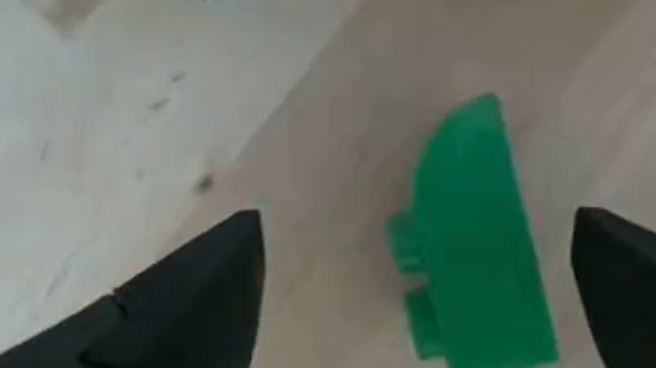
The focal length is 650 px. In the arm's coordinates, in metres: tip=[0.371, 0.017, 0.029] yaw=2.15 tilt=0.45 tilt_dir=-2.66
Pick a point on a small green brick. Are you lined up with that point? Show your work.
Small green brick: at (479, 242)
Spot straight below the gripper: (400, 222)
Offset right in the picture ~ 0.011 m
Offset up in the picture ~ -0.003 m
Picture right, in the arm's axes = (cos(yaw), sin(yaw)) = (cos(2.15), sin(2.15)) = (-0.547, 0.837)
Picture up, in the arm's axes = (-sin(yaw), cos(yaw)) = (-0.837, -0.547)
Move = offset right * picture right + offset up * picture up = 0.011 * (-0.547, 0.837) + (-0.003) * (-0.837, -0.547) = (-0.004, 0.011) m
Target = tip + move = (0.371, 0.017) + (-0.004, 0.011) = (0.367, 0.028) m
Length of the move = sqrt((-0.004)**2 + 0.011**2) = 0.012 m
Lined up (within 0.02 m)? 0.012 < 0.02, so yes
